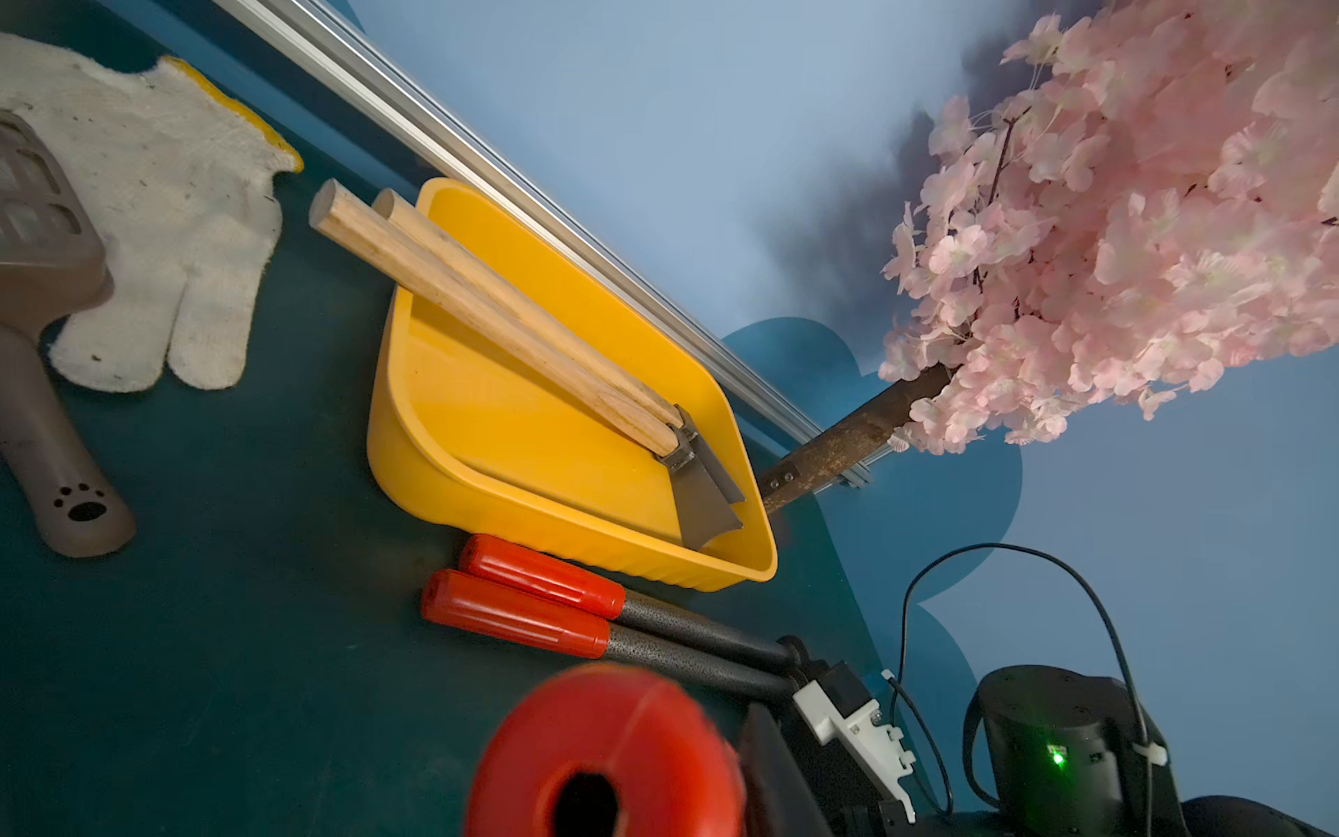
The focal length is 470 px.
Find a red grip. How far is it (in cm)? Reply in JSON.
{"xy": [467, 602], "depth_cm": 23.9}
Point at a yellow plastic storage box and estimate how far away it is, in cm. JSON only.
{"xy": [490, 457], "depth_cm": 31.7}
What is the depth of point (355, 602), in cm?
22.0
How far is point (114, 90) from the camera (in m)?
0.235
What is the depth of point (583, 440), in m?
0.402
